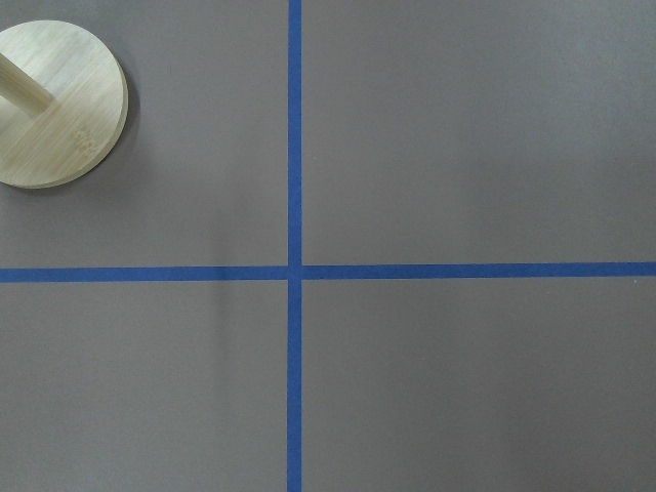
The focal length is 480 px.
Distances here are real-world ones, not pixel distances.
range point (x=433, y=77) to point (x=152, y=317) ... 27.0 centimeters
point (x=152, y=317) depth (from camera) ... 33.7 centimeters
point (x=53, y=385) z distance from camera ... 33.2 centimeters
